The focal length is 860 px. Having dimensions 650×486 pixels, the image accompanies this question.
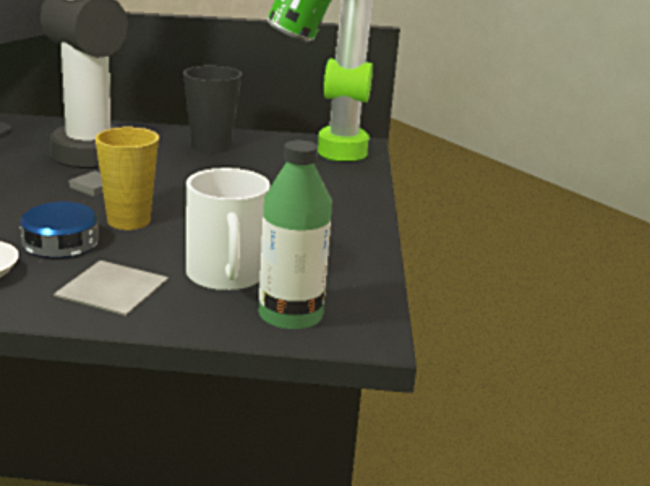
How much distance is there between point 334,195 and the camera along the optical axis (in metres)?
1.134

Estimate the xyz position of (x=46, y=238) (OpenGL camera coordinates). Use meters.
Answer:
(-0.298, 0.004, -0.897)

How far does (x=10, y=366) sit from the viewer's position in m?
1.698

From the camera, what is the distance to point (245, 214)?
0.851 m

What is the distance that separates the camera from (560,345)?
8.228 feet

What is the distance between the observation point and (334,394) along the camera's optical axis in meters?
1.701

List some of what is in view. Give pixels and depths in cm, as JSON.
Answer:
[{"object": "tile", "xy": [112, 287], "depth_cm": 86.1}, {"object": "cup", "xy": [127, 175], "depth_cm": 95.6}, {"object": "mug", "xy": [224, 227], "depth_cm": 85.1}]

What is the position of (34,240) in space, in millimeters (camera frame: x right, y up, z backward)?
(-312, 2, -902)

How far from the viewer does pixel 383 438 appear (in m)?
2.061

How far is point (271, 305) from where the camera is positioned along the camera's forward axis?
818 millimetres

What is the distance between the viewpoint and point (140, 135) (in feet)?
3.285
